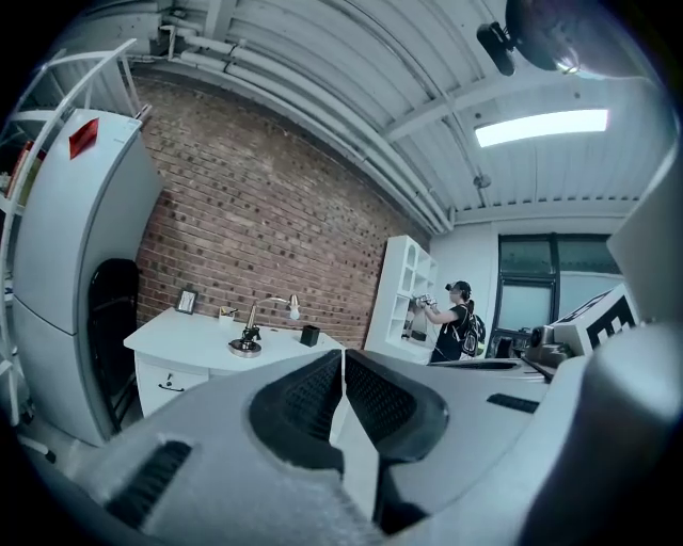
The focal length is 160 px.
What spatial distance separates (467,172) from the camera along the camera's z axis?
1.559 meters

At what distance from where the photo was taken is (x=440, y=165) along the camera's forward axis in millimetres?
1634

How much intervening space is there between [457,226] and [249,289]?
309.1cm

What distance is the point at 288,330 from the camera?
1187mm

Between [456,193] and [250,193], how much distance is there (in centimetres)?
266.8

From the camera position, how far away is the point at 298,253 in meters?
1.270

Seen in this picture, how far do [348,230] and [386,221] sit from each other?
662 millimetres

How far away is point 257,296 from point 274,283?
0.533ft

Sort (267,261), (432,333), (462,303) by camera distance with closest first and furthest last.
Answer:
(267,261) → (462,303) → (432,333)

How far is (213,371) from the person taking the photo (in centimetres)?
44.5

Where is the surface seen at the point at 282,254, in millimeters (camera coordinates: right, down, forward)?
(-458, -140, 1191)

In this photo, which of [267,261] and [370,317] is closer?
[267,261]

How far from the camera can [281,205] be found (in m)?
1.165

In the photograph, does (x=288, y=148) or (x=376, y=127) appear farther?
(x=376, y=127)

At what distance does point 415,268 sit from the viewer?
5.724ft

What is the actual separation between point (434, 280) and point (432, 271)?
159 mm

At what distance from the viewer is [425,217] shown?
2233 mm

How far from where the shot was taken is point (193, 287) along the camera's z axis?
0.824 m

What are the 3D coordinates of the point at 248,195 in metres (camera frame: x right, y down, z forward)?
(-0.680, -0.558, 1.009)

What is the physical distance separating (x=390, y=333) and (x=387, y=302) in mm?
336

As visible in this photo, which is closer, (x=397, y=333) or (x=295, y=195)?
(x=295, y=195)

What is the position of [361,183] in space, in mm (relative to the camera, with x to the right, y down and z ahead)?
(216, -995, 1668)

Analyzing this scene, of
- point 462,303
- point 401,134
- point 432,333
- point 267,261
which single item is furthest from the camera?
point 432,333
